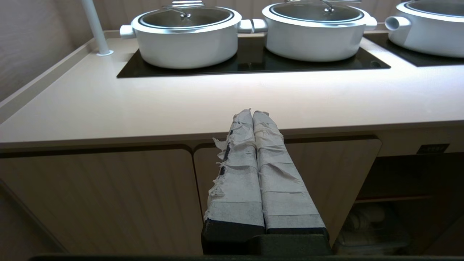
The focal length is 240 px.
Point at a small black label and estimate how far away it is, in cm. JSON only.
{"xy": [432, 149], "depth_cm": 55.8}
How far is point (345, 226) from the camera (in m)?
1.034
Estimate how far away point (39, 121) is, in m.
0.521
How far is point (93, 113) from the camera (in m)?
0.541
